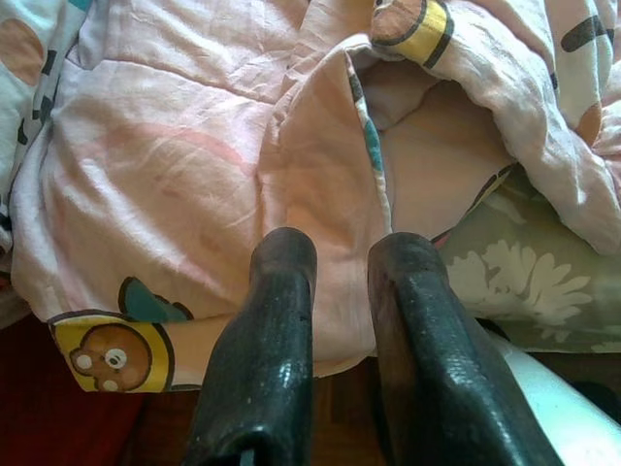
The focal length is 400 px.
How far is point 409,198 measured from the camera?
0.720ft

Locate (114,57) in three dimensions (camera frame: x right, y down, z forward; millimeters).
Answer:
(-131, -115, 252)

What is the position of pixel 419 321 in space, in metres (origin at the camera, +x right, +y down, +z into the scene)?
(0.017, 0.014, 0.064)

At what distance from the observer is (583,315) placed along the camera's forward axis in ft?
0.887

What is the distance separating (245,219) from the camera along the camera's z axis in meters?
0.224

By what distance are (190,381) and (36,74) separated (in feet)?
0.716

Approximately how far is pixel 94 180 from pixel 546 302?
307 millimetres

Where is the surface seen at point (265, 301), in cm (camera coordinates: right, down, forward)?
(-0.9, 1.2, 6.8)

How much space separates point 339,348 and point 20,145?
233 millimetres

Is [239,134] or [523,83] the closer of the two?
[523,83]

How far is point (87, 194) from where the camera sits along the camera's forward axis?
240 mm

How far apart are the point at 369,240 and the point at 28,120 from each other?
224 mm

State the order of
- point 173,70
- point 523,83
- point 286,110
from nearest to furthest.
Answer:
point 523,83 < point 286,110 < point 173,70

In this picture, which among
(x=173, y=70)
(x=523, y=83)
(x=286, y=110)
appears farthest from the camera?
(x=173, y=70)

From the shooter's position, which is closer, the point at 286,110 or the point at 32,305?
the point at 286,110

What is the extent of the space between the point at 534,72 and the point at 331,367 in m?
0.197

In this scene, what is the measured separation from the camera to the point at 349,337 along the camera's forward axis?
22.0 cm

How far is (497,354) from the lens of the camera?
0.201ft

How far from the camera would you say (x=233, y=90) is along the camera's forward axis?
0.252 m

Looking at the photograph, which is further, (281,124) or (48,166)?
(48,166)

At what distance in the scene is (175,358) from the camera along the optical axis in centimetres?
26.2

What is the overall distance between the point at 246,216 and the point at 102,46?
6.36 inches

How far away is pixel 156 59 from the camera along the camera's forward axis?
249 mm
